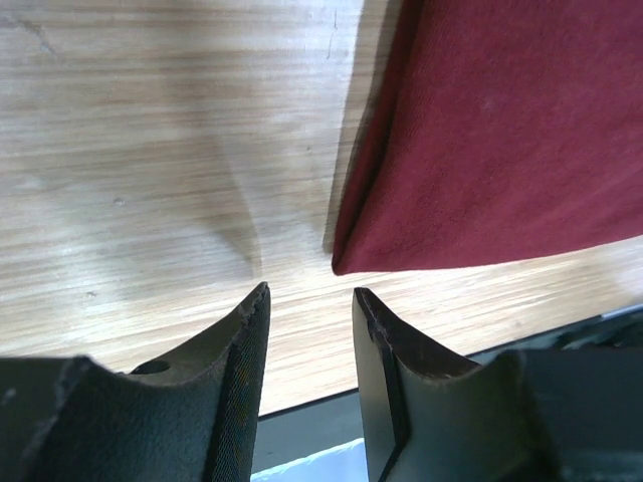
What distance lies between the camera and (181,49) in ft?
0.29

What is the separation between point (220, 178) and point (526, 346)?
13.02 inches

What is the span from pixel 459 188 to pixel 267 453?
27.3 cm

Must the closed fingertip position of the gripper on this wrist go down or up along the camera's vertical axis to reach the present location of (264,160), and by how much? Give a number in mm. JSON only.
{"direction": "up", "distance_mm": 43}

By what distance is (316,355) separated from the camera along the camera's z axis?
226 millimetres

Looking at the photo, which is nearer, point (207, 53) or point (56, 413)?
point (56, 413)

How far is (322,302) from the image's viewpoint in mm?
187

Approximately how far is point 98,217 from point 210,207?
32mm

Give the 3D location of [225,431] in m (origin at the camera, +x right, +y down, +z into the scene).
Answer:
(-0.018, 0.035, 0.073)

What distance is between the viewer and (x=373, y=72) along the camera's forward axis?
10.9 centimetres

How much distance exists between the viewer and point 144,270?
13.4 centimetres

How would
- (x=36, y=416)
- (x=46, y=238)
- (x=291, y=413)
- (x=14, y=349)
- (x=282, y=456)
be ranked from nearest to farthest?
(x=36, y=416) → (x=46, y=238) → (x=14, y=349) → (x=291, y=413) → (x=282, y=456)

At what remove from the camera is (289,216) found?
0.14 meters

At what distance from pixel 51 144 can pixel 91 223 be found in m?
0.03

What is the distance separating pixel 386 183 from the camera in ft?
0.42

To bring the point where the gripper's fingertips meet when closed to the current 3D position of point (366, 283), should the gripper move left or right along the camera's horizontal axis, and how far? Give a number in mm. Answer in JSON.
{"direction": "right", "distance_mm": 24}

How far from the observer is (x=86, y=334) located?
0.15 m

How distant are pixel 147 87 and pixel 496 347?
324 millimetres

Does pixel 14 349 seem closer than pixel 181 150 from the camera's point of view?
No

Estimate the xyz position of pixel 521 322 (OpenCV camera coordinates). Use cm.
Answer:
(15.4, 6.2, 30.4)

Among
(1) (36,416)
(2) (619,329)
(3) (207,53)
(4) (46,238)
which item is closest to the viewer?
(1) (36,416)

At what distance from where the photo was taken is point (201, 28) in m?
0.09

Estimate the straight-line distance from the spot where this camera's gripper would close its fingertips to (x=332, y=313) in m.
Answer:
0.05

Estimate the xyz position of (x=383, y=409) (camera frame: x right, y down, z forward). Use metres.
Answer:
(0.013, 0.035, 0.082)

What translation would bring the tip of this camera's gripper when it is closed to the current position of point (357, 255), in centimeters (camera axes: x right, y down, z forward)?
(1.6, -1.4, 0.1)
